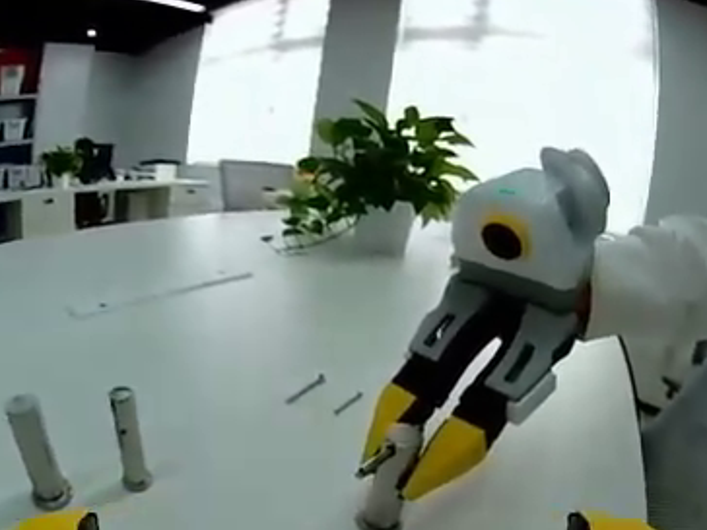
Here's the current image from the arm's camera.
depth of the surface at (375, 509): 19 centimetres.
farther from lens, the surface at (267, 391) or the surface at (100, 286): The surface at (100, 286).
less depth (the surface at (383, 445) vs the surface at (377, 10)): The surface at (383, 445).
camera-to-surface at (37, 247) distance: 70 centimetres.
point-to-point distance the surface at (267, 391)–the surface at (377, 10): 317 centimetres.
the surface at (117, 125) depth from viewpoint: 469 centimetres.
